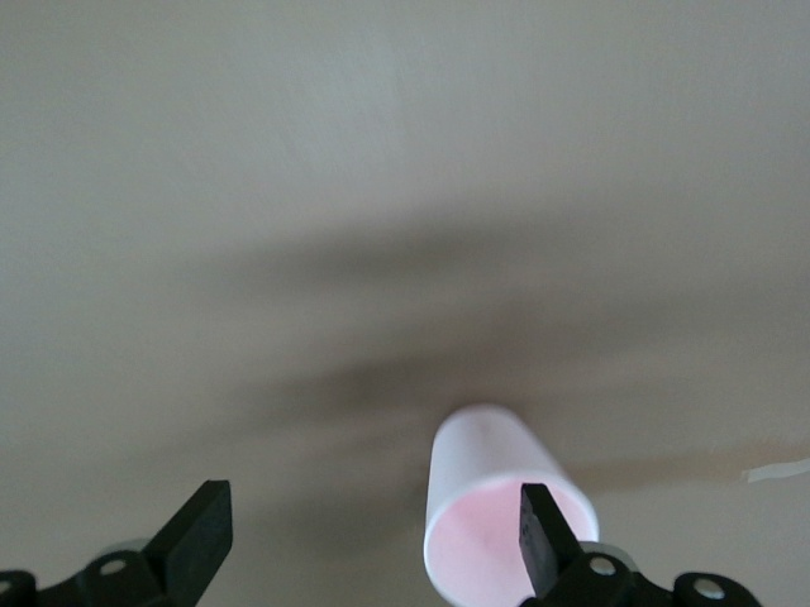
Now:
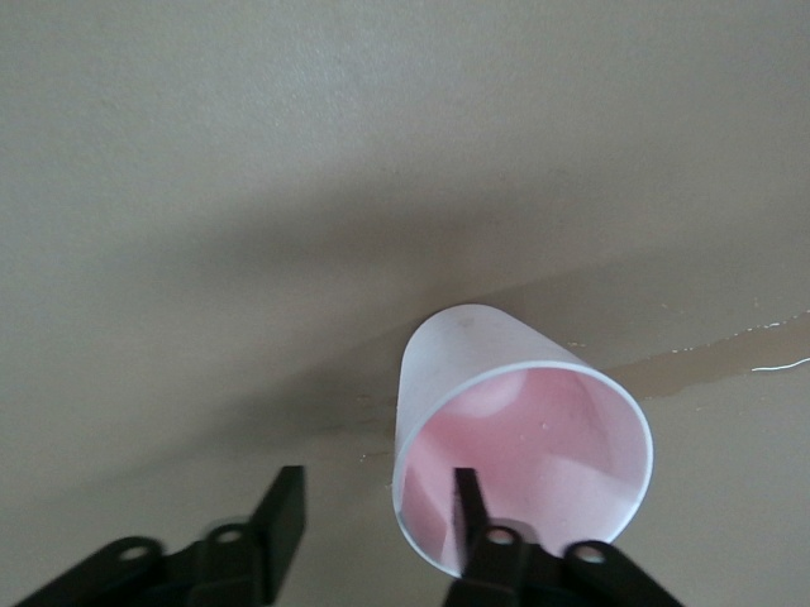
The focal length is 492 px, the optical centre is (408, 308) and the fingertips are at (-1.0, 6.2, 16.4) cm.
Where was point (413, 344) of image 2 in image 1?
[443, 432]
